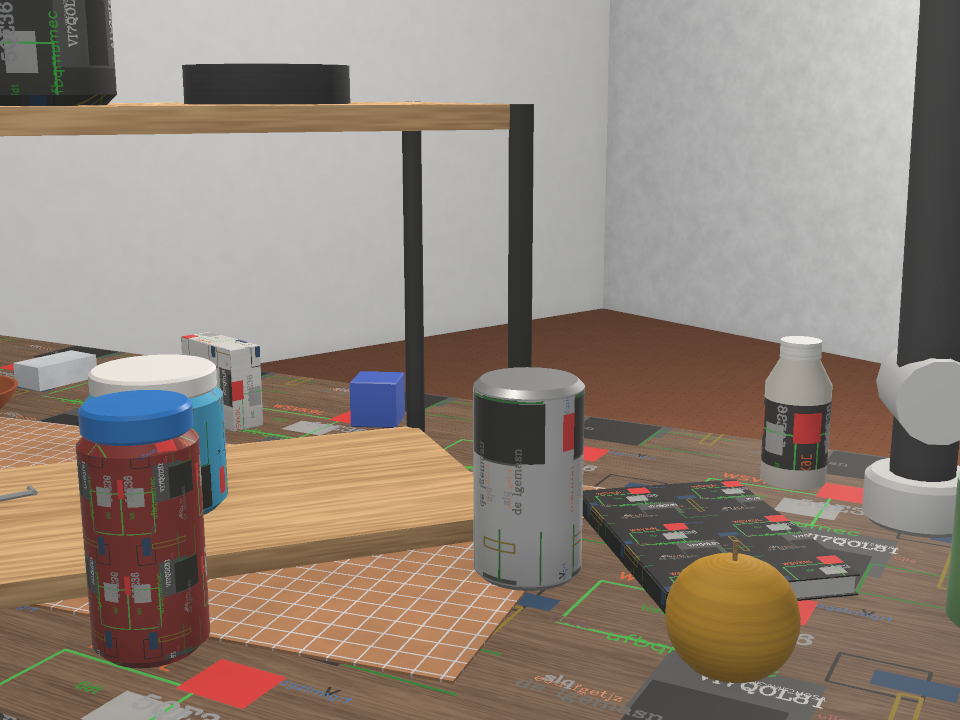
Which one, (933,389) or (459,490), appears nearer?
(933,389)

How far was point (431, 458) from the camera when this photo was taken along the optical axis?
88.5cm

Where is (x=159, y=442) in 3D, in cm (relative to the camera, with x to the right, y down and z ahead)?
(-15.8, 4.1, 57.2)

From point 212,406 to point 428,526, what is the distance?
0.160m

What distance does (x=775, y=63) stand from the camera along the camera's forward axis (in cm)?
409.8

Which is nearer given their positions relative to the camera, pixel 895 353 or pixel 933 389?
pixel 933 389

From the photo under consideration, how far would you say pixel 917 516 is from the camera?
30.21 inches

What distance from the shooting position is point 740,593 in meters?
0.558

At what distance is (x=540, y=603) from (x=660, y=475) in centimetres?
25.3

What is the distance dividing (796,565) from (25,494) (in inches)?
20.24

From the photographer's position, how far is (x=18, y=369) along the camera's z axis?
1.166 metres

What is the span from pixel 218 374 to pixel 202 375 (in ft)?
0.895

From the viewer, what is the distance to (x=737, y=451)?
3.142ft

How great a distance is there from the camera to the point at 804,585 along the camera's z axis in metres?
0.673

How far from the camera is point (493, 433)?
2.191 ft

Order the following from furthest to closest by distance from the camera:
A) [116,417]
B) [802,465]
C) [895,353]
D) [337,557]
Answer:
[802,465]
[895,353]
[337,557]
[116,417]

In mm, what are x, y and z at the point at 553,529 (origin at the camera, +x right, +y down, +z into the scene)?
(43, 99, 676)
